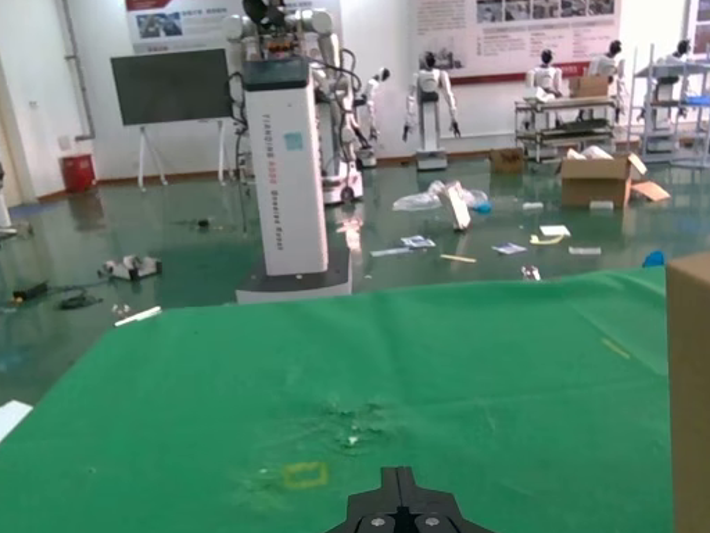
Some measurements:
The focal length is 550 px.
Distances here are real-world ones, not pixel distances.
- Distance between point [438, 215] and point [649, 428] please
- It comes to 3.98 m.
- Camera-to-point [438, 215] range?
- Maybe 4.41 m.
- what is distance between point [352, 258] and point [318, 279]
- approx 0.93 m
